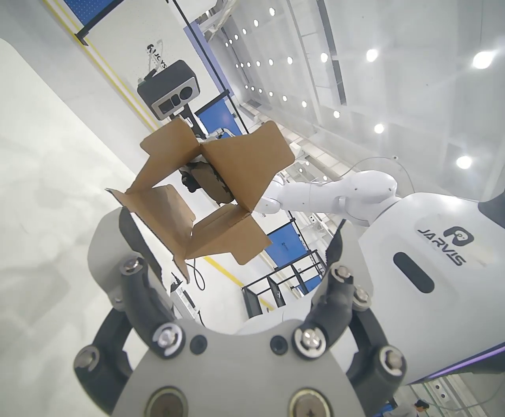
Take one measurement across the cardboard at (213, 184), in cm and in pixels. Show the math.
Physical size ~ 13.1 cm
Opposite edges: (156, 235), (278, 129)
Apparent size = sqrt((278 - 156)**2 + (235 - 129)**2) = 162 px
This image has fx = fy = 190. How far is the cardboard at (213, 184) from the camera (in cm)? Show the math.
Distance from the camera = focal length * physical size / apparent size = 190 * 13.1 / 162 = 15.4 cm
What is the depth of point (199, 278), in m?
1.749
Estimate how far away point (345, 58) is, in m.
3.428
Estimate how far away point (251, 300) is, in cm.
243.3
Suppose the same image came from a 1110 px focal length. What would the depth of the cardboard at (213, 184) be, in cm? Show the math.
Distance from the camera = focal length * physical size / apparent size = 1110 * 13.1 / 162 = 89.8 cm
